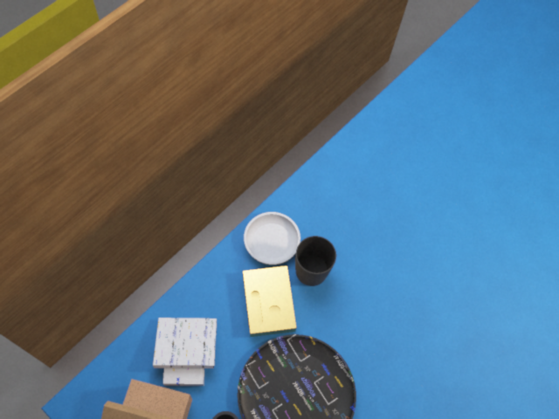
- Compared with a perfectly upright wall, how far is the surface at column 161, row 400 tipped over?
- 90°
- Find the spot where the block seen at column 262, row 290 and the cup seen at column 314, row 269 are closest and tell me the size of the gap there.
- 1.5 cm
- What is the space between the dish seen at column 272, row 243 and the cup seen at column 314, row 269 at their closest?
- 1.0 cm
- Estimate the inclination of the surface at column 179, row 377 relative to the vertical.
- 90°
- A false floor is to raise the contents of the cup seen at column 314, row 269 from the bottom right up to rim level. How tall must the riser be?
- 7.9 cm
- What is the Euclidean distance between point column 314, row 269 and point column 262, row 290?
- 11.2 cm
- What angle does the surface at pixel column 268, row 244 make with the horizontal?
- 0°
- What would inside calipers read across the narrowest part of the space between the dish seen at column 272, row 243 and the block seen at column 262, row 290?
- 0.9 cm
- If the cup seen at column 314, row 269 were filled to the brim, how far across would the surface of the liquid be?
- 6.9 cm
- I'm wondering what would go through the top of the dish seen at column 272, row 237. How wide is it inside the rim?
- 9.9 cm
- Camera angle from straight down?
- 25°
